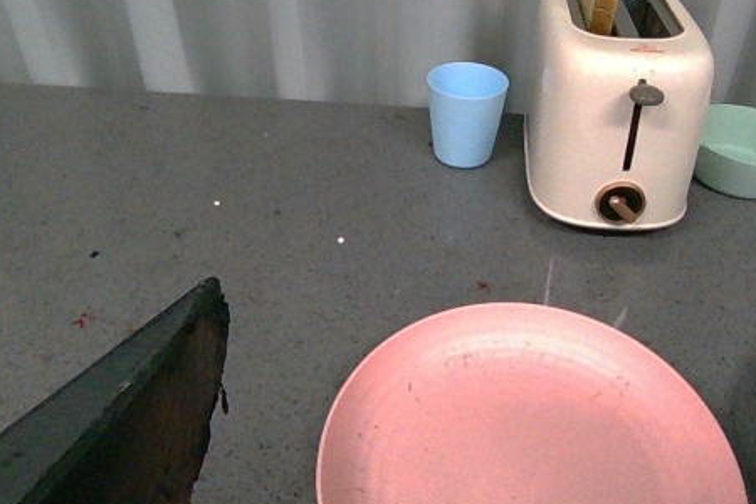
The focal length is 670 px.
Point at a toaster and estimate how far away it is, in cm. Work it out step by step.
Location: (617, 130)
Edge pixels: (533, 92), (706, 114)
Apparent size = √((706 − 533)² + (114 − 92)²) = 174 px
Real size ≈ 13.7 cm
Distance = focal length × real size ÷ apparent size = 670 × 13.7 ÷ 174 = 52.8 cm
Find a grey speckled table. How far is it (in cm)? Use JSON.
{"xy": [56, 187], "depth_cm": 60.9}
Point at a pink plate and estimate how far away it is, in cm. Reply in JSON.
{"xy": [535, 439], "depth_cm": 40.0}
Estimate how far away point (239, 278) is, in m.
0.512
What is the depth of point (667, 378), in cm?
41.5
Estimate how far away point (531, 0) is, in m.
0.696
